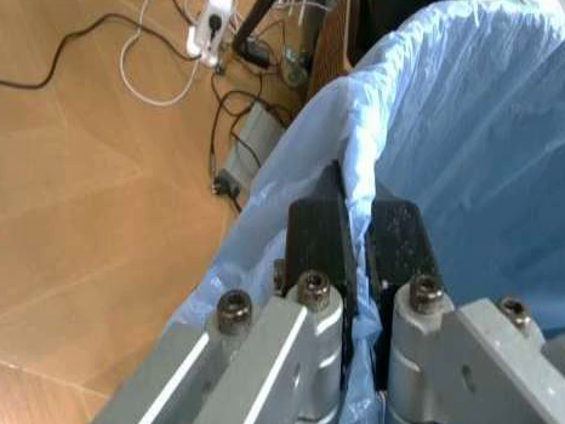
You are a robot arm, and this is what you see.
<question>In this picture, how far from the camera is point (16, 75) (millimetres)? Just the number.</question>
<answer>896</answer>
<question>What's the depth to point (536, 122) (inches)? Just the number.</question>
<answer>7.6</answer>
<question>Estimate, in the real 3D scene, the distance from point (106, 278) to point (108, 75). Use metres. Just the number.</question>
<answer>0.416</answer>
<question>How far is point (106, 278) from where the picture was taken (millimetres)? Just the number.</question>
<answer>835</answer>
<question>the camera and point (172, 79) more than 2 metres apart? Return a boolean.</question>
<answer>false</answer>
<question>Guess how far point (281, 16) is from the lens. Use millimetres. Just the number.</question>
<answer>1514</answer>
